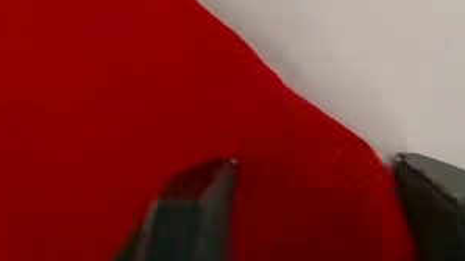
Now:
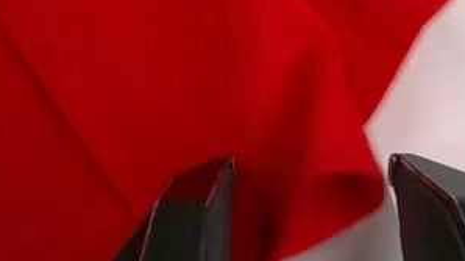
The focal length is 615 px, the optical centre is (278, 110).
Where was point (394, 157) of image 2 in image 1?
on the gripper
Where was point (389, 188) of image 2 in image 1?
on the gripper
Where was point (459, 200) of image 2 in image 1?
on the gripper
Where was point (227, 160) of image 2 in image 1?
on the gripper
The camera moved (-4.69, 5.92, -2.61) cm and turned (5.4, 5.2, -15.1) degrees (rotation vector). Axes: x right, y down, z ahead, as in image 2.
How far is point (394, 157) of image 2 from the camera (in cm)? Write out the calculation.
In image 1: it moves with the camera, so can't triangulate
Estimated depth ≈ 9.5 cm
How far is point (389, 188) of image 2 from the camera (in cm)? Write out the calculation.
In image 1: it moves with the camera, so can't triangulate
Estimated depth ≈ 10.4 cm
